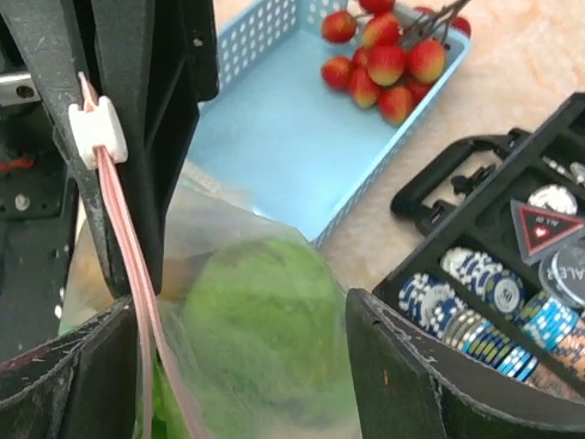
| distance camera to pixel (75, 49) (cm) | 12.5 |
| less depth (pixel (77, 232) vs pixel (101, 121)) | pixel (101, 121) |
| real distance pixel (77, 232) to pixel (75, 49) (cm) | 40.1 |
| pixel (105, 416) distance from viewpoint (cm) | 10.6 |
